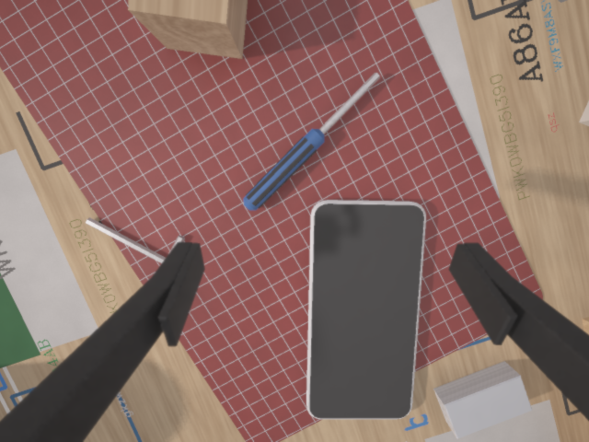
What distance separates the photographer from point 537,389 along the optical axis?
0.759ft

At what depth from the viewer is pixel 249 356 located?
227 mm

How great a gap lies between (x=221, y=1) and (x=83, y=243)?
0.566ft

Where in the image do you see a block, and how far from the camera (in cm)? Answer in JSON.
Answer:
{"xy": [482, 399], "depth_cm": 21.3}

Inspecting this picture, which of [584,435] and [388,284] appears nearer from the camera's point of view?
[388,284]

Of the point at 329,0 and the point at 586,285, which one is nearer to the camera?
the point at 329,0

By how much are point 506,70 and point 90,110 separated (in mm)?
265

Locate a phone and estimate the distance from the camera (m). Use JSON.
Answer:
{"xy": [363, 308], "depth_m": 0.213}

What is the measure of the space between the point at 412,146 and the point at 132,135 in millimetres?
181

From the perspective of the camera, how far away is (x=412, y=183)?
21.0 cm

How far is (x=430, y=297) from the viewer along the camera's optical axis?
0.22 metres

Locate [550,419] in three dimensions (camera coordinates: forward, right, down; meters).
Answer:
(0.235, 0.193, 0.149)

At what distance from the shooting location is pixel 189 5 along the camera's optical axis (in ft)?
0.50

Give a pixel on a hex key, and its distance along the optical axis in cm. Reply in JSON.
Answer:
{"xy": [129, 240], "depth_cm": 21.2}

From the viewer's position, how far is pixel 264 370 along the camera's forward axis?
229 mm

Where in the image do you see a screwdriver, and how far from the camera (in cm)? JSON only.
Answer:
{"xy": [298, 155], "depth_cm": 19.6}

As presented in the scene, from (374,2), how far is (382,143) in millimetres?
85

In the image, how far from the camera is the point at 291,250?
0.22 metres

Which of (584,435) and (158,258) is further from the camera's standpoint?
(584,435)

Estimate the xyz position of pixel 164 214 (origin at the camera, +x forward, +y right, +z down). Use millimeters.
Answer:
(213, -86, -4)

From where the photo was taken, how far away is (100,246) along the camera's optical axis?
218 mm
